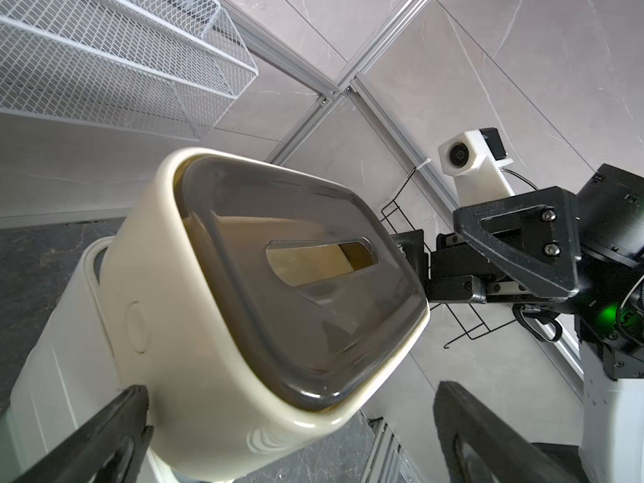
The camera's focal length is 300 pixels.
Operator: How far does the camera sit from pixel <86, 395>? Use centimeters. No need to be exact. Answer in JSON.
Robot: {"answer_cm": 13}
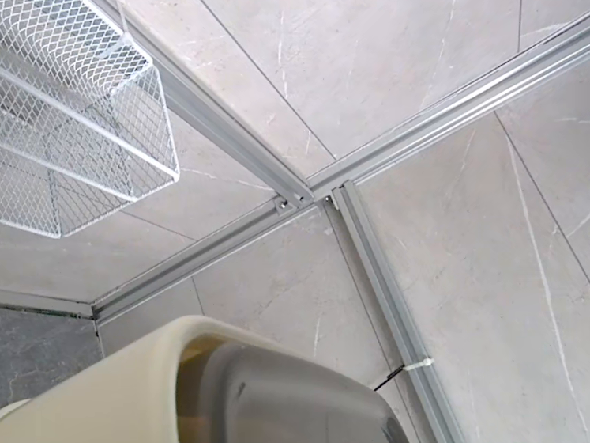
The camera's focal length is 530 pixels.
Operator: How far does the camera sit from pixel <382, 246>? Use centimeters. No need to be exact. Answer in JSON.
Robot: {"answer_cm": 81}
